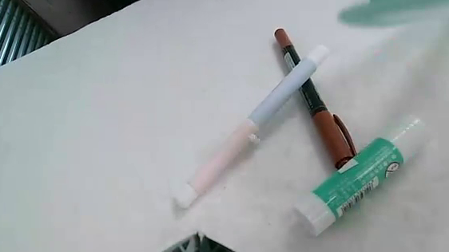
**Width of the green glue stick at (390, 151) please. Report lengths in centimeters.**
about 1.8 cm

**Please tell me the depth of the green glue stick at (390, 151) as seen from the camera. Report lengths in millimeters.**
about 182 mm

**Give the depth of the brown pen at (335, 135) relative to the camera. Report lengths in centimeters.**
about 20.3 cm

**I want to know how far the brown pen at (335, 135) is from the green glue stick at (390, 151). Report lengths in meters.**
about 0.031 m

